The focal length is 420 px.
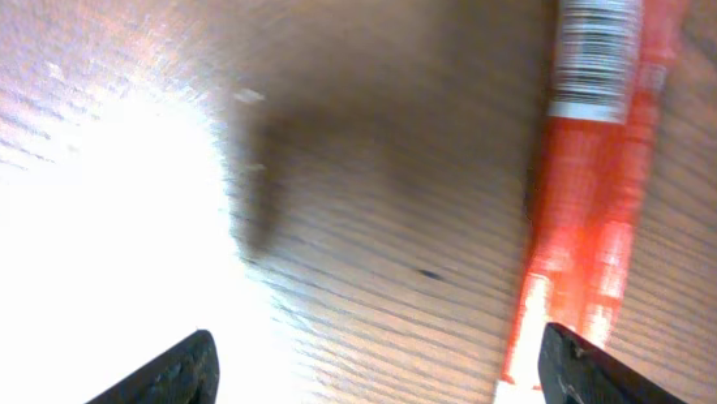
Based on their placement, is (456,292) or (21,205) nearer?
(21,205)

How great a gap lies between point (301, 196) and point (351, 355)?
0.172 feet

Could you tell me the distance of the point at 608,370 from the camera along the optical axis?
6.9 cm

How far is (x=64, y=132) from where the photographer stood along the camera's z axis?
102 mm

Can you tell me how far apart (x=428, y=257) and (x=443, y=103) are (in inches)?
1.73

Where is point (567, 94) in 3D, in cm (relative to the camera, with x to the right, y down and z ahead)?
(5.7, -2.9, 11.3)

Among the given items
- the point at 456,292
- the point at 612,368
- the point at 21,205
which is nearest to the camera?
the point at 612,368

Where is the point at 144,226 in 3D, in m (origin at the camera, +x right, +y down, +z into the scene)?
(-0.055, 0.006, 0.110)

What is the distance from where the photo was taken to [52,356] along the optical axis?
0.116 m

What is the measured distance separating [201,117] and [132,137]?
0.017 m

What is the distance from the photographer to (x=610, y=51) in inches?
4.30

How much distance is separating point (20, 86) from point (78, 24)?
20 mm

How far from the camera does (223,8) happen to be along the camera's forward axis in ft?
0.325

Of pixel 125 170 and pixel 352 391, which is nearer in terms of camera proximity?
pixel 125 170

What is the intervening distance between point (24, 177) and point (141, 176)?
27 millimetres

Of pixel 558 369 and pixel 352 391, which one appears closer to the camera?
pixel 558 369

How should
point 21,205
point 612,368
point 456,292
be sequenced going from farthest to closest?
point 456,292 > point 21,205 > point 612,368

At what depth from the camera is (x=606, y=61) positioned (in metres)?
0.110

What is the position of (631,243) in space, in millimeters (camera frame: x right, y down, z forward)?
(88, 13, 132)

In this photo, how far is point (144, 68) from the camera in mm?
100

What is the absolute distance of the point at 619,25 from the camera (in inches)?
4.24

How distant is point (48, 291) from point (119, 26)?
0.070 metres

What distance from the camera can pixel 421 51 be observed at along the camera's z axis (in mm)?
108
